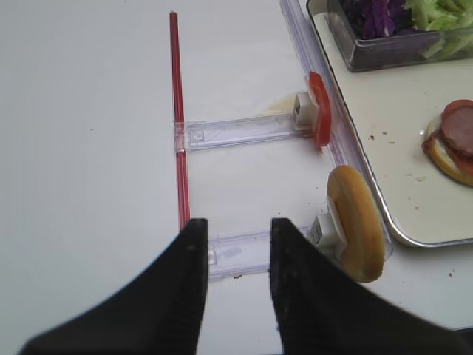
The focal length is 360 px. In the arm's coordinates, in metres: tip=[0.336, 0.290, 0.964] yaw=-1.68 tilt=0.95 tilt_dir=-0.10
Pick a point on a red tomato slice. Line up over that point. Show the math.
Red tomato slice: at (322, 132)
Going straight down, the gripper lands at: (241, 336)
Offset right in the image ≈ 0.083 m
Offset up in the image ≈ 0.176 m
Image right, in the arm's axes = (cos(yaw), sin(yaw)) = (cos(-1.68), sin(-1.68)) = (-0.109, -0.994)
Image up, in the arm's axes = (-sin(yaw), cos(yaw)) = (0.994, -0.109)
Move = offset right * image right + offset up * image up = 0.083 * (-0.109, -0.994) + 0.176 * (0.994, -0.109) = (0.166, -0.102) m
Goal = tip + move = (0.336, 0.290) + (0.166, -0.102) = (0.502, 0.188) m
Distance to move = sqrt(0.166^2 + (-0.102)^2) = 0.195 m
Lined up before the move (within 0.02 m)? 0.195 >= 0.02, so no
